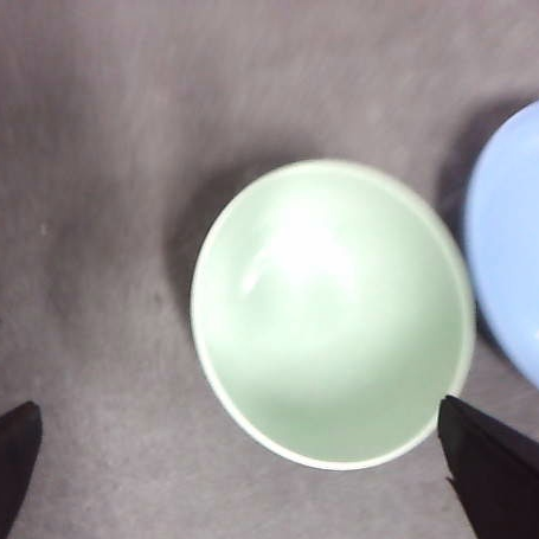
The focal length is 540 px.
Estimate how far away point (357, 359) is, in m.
0.28
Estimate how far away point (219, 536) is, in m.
0.26
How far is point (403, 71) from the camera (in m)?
0.33
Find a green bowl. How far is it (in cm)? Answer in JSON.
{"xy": [331, 310], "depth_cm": 28.9}
